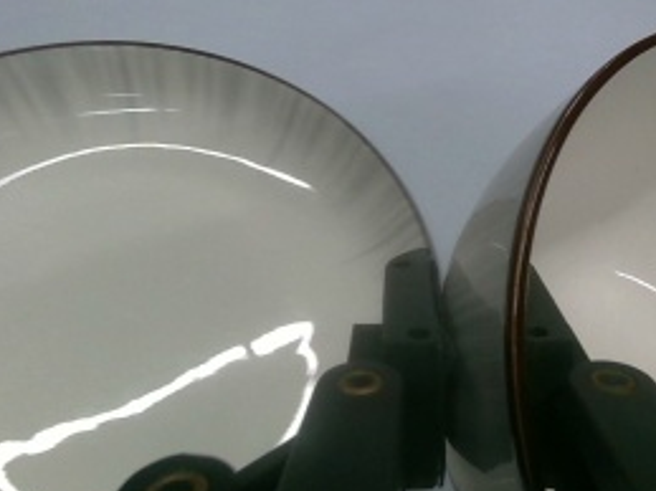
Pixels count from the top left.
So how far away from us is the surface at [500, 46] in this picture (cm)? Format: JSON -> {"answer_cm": 26.2}
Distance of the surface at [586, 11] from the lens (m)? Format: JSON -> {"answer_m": 0.283}
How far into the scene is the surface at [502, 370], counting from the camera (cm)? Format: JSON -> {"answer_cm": 6.8}
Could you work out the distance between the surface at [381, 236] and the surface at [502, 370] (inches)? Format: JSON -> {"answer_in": 4.8}
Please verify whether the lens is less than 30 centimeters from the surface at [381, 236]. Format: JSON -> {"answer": true}
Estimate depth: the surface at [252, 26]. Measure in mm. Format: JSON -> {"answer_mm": 244}
